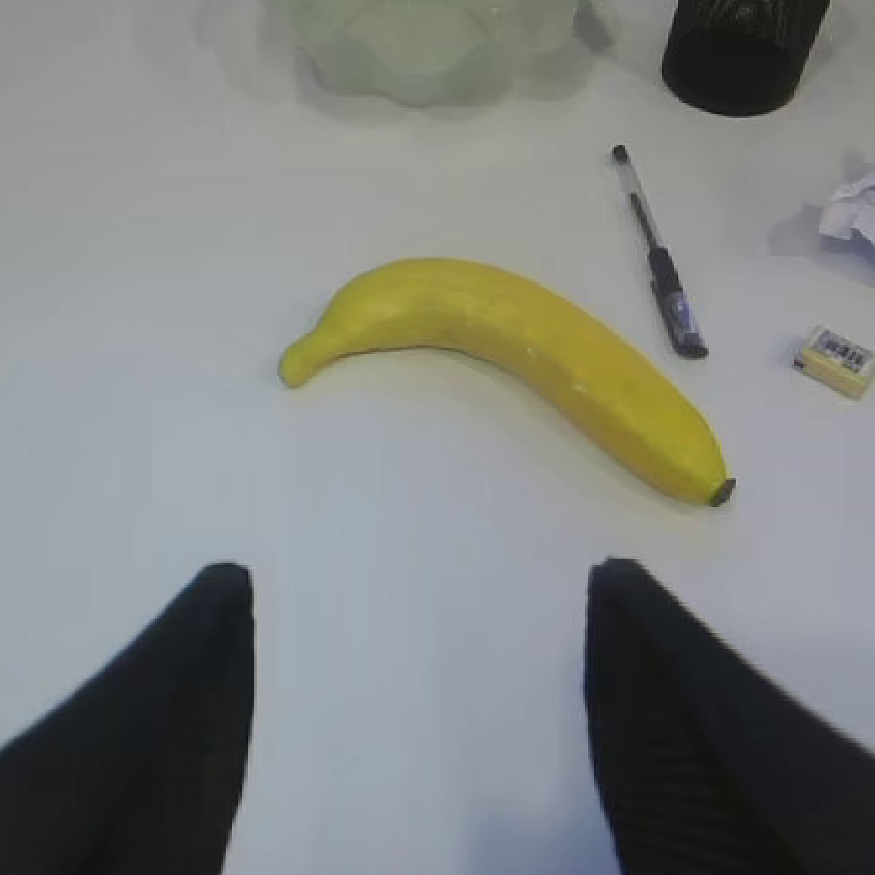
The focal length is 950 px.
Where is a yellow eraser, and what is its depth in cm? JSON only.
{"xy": [841, 361], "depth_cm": 42.8}
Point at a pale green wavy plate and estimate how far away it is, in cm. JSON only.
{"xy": [411, 26], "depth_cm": 60.4}
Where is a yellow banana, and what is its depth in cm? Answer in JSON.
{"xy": [527, 353], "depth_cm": 40.8}
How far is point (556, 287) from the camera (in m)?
0.469
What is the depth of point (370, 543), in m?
0.381
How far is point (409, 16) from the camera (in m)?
0.610
